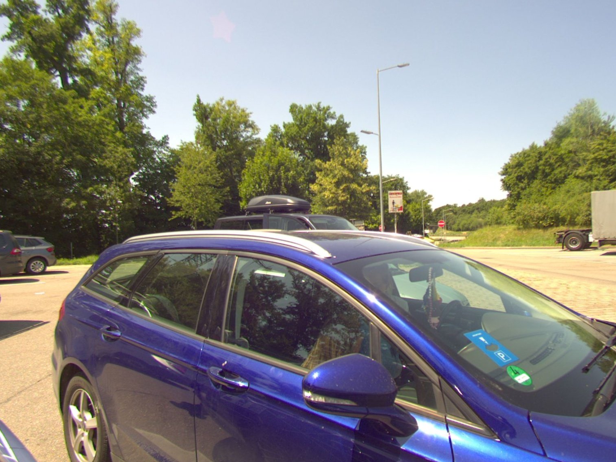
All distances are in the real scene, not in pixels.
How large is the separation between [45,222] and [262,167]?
16400mm

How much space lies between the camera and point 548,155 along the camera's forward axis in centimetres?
4518

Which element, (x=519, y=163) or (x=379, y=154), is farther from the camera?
(x=519, y=163)

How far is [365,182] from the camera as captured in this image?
80.6ft

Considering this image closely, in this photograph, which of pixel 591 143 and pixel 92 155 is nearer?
pixel 92 155

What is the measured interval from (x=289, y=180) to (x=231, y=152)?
1838 centimetres

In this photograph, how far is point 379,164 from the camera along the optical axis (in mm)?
26951

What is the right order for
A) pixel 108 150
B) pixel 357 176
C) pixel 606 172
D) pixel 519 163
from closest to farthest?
pixel 357 176 → pixel 108 150 → pixel 606 172 → pixel 519 163

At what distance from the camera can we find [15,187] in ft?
80.9

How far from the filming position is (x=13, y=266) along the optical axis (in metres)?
13.6

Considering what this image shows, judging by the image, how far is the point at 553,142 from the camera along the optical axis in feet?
183

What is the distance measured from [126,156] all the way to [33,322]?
2642cm

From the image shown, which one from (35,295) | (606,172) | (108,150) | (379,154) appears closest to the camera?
(35,295)

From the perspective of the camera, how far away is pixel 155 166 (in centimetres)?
3968

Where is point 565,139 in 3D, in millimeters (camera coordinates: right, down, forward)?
(30463, -10543, 47035)

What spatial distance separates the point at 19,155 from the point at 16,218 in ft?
16.4

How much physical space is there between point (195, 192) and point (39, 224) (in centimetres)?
1055

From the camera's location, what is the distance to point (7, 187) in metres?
24.8

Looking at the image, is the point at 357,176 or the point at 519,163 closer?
the point at 357,176

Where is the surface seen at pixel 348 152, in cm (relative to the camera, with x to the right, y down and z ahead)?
(254, -476, 2519)

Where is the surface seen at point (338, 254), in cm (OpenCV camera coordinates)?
(19, 14, 254)

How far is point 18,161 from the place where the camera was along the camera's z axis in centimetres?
2475

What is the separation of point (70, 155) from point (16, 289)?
65.2 feet
